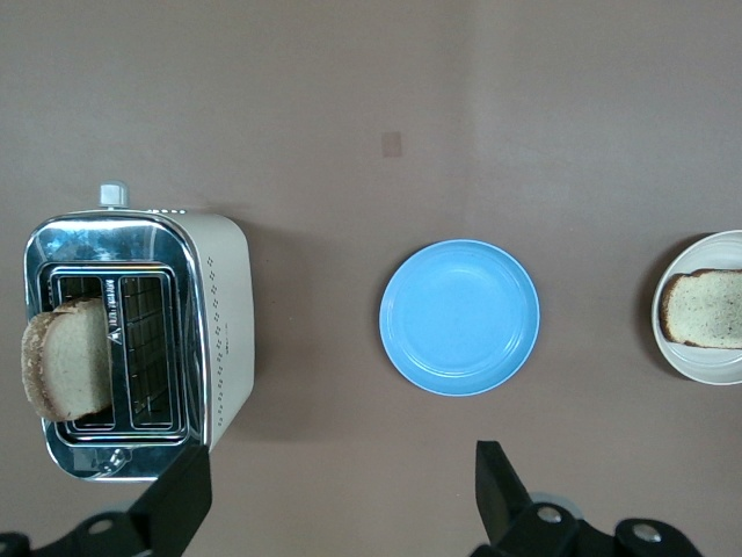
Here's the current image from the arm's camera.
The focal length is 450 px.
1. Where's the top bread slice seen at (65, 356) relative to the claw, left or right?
left
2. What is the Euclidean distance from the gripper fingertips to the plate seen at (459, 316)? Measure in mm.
422mm
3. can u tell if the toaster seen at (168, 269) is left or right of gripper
left
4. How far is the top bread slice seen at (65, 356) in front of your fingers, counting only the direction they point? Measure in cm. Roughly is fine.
20cm
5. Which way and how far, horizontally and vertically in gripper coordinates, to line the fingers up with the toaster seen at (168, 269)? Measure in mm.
165mm left / 55mm up
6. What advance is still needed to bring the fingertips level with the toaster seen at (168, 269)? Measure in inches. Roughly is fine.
9in
